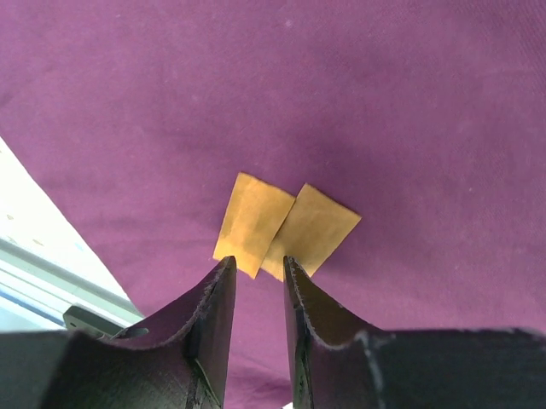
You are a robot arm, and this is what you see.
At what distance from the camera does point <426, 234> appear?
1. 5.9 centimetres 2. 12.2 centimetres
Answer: 2
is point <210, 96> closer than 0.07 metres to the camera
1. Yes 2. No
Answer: 2
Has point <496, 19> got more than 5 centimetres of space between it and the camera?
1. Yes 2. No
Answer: 1
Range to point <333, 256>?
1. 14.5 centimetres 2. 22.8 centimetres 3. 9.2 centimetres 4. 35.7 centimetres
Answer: 1
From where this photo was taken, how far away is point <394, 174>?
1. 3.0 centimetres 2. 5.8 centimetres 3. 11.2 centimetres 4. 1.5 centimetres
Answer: 3
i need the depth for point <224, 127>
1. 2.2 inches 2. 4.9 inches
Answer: 2
